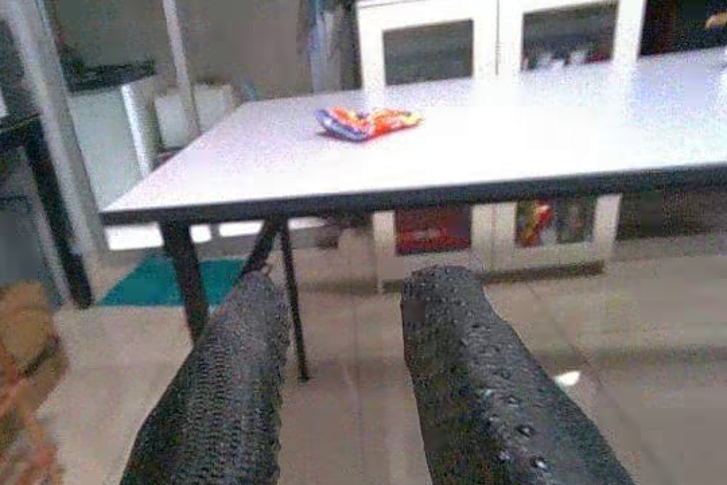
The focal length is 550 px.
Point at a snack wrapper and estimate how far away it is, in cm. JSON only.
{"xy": [345, 123], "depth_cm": 71.0}
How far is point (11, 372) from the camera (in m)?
0.963
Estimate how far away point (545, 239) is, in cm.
150.1
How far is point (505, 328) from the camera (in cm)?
7.8
